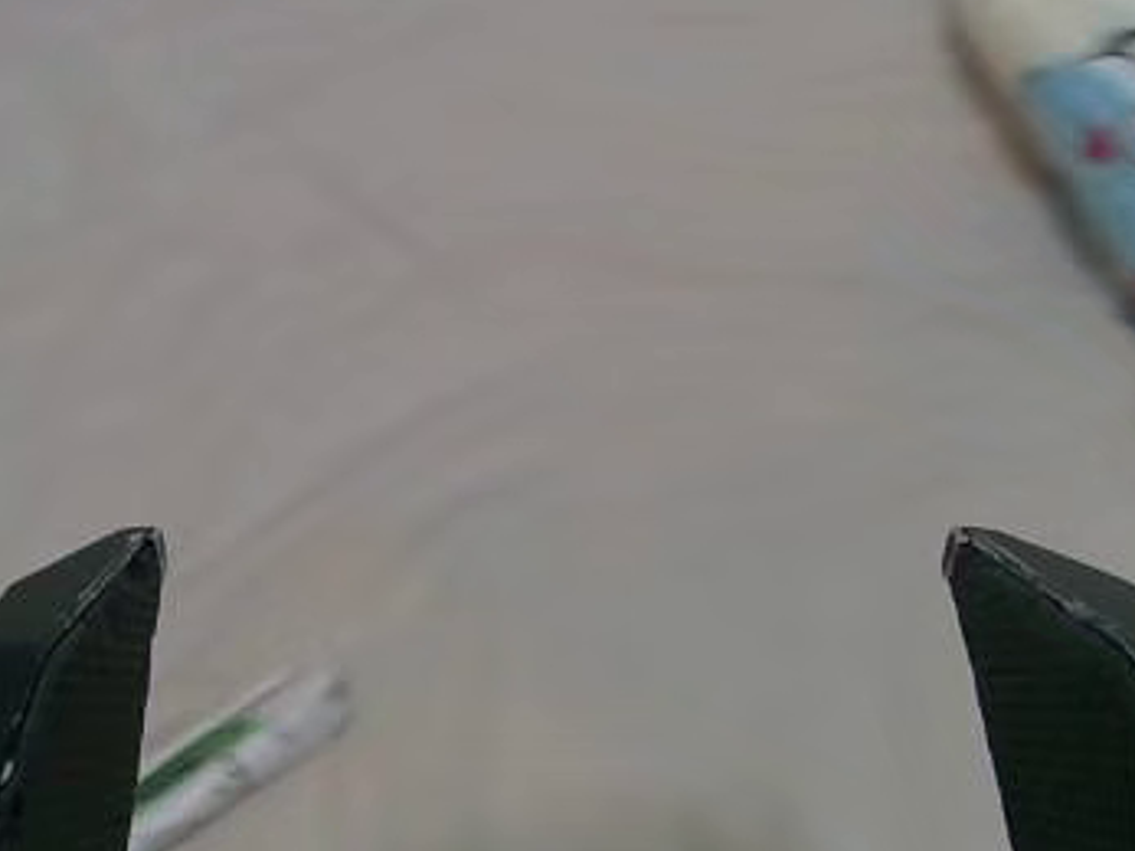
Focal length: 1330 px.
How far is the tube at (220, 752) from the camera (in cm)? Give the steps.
True size ≈ 2.7 cm
Opposite edges: (200, 722), (248, 793)
Size in pixels = √((248 - 200)² + (793 - 722)²) = 86 px
Depth = focal length · true size / size in pixels = 1330 · 2.7 / 86 = 41.8 cm
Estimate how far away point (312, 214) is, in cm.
58.5
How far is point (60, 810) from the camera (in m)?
0.083
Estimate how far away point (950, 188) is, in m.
0.539
